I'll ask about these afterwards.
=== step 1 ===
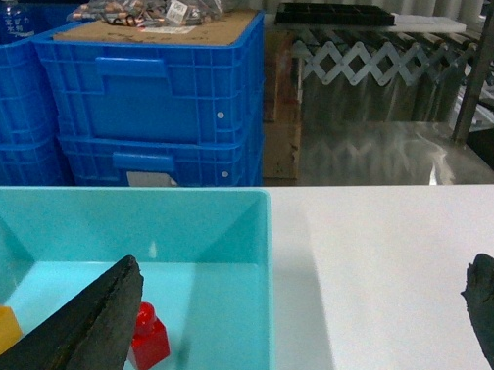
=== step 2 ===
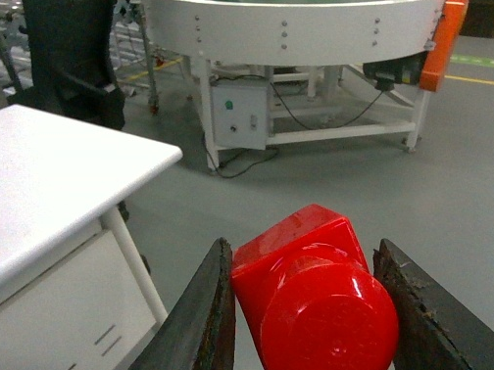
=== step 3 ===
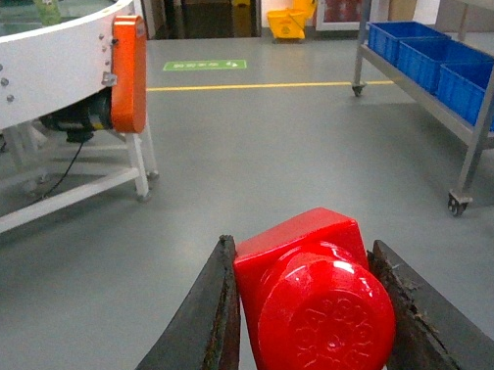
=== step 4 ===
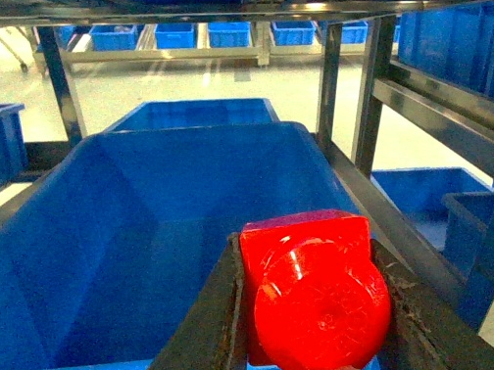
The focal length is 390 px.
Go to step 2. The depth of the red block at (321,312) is 73 mm.
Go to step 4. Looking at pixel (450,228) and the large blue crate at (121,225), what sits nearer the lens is the large blue crate at (121,225).
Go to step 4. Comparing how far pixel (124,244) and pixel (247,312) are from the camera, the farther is pixel (124,244).
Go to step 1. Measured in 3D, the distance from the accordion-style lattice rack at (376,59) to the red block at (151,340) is 1385 mm.
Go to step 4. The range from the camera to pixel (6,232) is 369 mm.
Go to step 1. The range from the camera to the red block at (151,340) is 342 mm.
